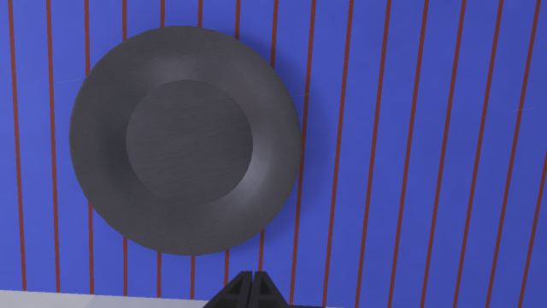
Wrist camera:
The camera sees the plate located at 185,140 at a depth of 36 centimetres.
The point at 331,298 lies at roughly 39 centimetres from the camera.
Measured from the camera, the point at 97,209 is 35 centimetres away.
The camera is separated from the point at 257,47 by 35 centimetres.
